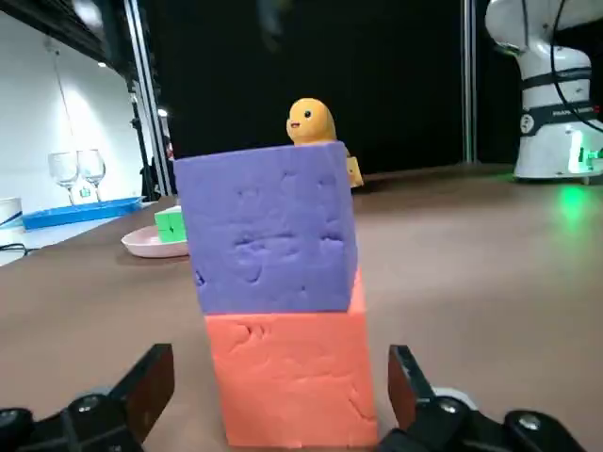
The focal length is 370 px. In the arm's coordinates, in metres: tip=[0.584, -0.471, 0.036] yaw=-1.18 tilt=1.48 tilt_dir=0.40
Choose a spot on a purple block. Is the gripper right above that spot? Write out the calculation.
Purple block: pixel (268, 231)
Going straight down, the gripper lands at: (296, 426)
Gap right in the picture ~ 0.003 m
Gap up in the picture ~ -0.013 m (as if seen from straight overhead; perspective puts the point's pixel above the landing spot)
Picture right, in the arm's axes = (cos(yaw), sin(yaw)) = (cos(-1.18), sin(-1.18)) = (0.381, -0.925)
Picture up, in the arm's axes = (-sin(yaw), cos(yaw)) = (0.925, 0.381)
Move = gap right * picture right + gap up * picture up = 0.003 * (0.381, -0.925) + (-0.013) * (0.925, 0.381) = (-0.011, -0.008) m
Target = tip + move = (0.584, -0.471) + (-0.011, -0.008) = (0.573, -0.479) m
Distance to move = sqrt((-0.011)**2 + (-0.008)**2) = 0.014 m
Lined up (within 0.02 m)? 0.014 < 0.02, so yes
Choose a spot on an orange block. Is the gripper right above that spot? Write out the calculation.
Orange block: pixel (287, 390)
Going straight down, the gripper lands at: (296, 426)
Gap right in the picture ~ 0.001 m
Gap up in the picture ~ -0.013 m (as if seen from straight overhead; perspective puts the point's pixel above the landing spot)
Picture right, in the arm's axes = (cos(yaw), sin(yaw)) = (cos(-1.18), sin(-1.18)) = (0.381, -0.925)
Picture up, in the arm's axes = (-sin(yaw), cos(yaw)) = (0.925, 0.381)
Move = gap right * picture right + gap up * picture up = 0.001 * (0.381, -0.925) + (-0.013) * (0.925, 0.381) = (-0.012, -0.006) m
Target = tip + move = (0.584, -0.471) + (-0.012, -0.006) = (0.572, -0.477) m
Distance to move = sqrt((-0.012)**2 + (-0.006)**2) = 0.013 m
Lined up (within 0.02 m)? 0.013 < 0.02, so yes
